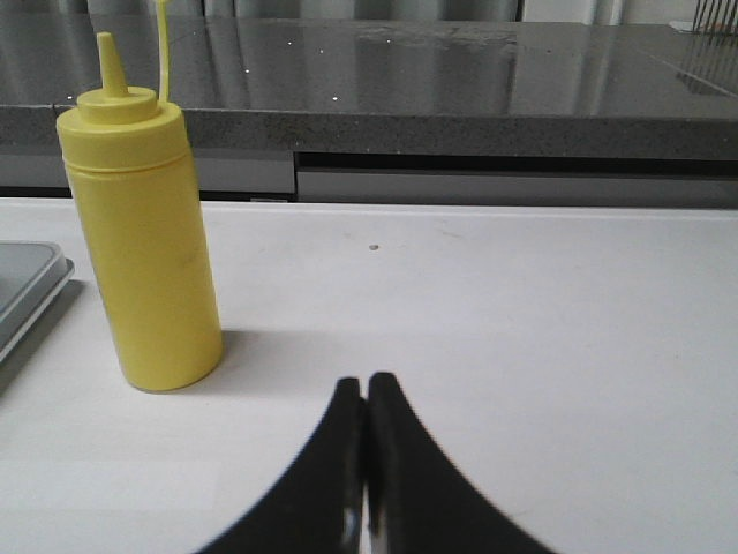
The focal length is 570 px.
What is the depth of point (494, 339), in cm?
39.5
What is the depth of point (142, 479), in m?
0.292
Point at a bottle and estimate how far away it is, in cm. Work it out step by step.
Position in the image: (138, 231)
Opposite edges: (106, 32), (167, 392)
Span in pixels = √((167 − 106)² + (392 − 32)²) = 365 px
True span ≈ 20.1 cm
Depth = focal length × true span / span in pixels = 570 × 20.1 / 365 = 31.4 cm
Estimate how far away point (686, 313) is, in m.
0.423
